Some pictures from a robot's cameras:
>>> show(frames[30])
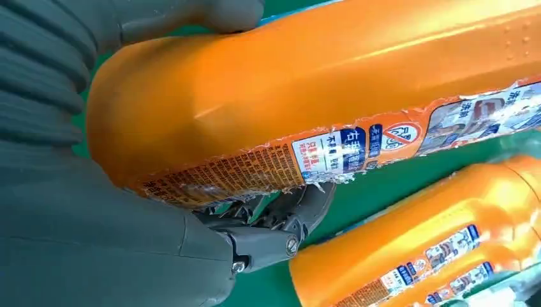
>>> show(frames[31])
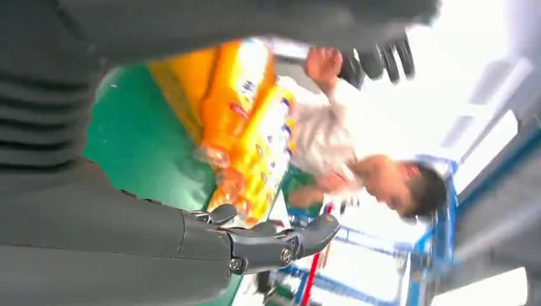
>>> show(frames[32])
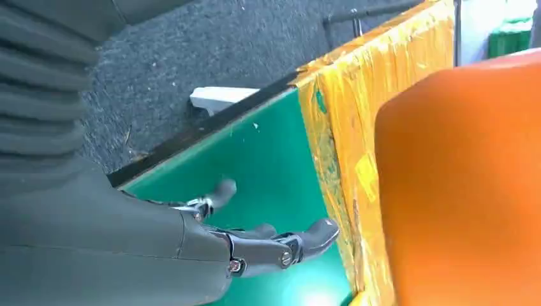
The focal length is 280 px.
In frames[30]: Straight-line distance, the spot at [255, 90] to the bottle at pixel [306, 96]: 1.7 centimetres.
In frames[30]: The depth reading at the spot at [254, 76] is 9.3 centimetres.
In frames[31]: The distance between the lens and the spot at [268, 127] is 62.7 centimetres.
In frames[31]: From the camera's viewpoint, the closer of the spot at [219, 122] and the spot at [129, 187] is the spot at [129, 187].
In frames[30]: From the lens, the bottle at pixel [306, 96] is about 9.2 centimetres away.
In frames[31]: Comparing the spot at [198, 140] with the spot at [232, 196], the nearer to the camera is the spot at [198, 140].
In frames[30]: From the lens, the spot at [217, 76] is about 9.6 centimetres away.
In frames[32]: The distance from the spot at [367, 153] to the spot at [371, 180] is 4.4 centimetres.
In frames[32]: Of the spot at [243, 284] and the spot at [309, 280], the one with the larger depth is the spot at [309, 280].
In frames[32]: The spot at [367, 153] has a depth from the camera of 34.9 centimetres.
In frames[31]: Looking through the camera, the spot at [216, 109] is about 47.3 centimetres away.
